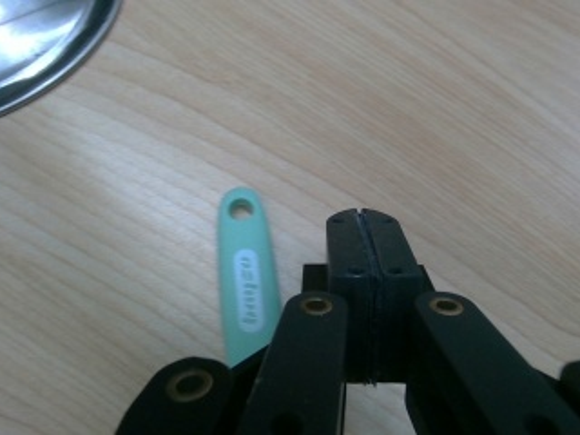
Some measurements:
> Find the depth of the mint-green handle @ 243,272.
Around 122 millimeters
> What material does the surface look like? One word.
Wood
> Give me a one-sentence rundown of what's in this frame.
A black gripper with its jaws closed is over a light wood-grain surface, with a mint-green handle beside it and part of a shiny metal round object in the top-left corner.
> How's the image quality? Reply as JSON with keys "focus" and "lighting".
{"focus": "slightly soft", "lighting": "adequate, with some glare"}
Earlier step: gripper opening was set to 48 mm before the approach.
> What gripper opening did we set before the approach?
48 mm
